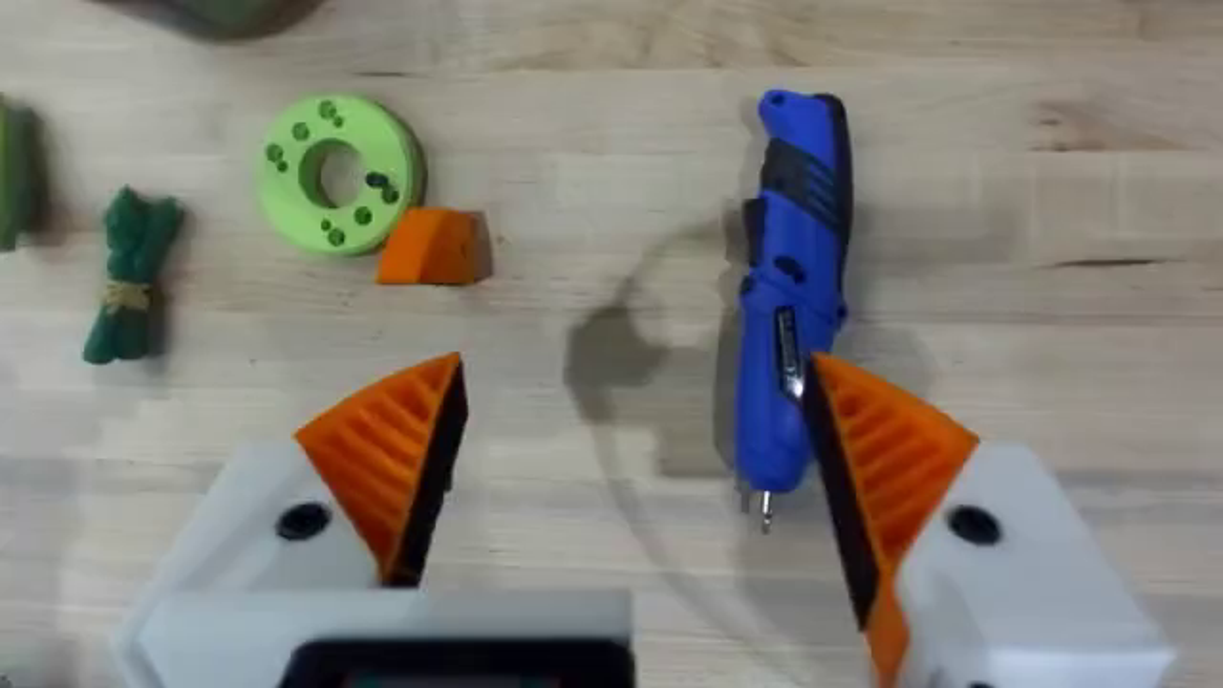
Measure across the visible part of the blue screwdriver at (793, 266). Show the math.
Actual size ~ 19.8 cm
Opposite edges: (778, 492), (806, 96)
Size in the image = sqrt((806 - 778)**2 + (492 - 96)**2) = 397 px
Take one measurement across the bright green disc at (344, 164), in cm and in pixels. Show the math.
Actual size ~ 8.9 cm
Opposite edges: (285, 236), (388, 113)
Size in the image = sqrt((388 - 285)**2 + (236 - 113)**2) = 160 px
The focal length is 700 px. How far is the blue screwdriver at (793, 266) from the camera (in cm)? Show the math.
Depth = focal length * actual size / size in the image = 700 * 19.8 / 397 = 34.9 cm
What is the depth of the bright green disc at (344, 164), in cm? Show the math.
Depth = focal length * actual size / size in the image = 700 * 8.9 / 160 = 38.9 cm
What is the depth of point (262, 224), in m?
0.408
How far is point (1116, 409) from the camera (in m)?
0.374
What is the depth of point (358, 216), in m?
0.385
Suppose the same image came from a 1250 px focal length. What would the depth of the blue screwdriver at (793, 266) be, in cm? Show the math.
Depth = focal length * actual size / size in the image = 1250 * 19.8 / 397 = 62.3 cm
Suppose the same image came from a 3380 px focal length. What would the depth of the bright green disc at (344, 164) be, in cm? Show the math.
Depth = focal length * actual size / size in the image = 3380 * 8.9 / 160 = 188.0 cm
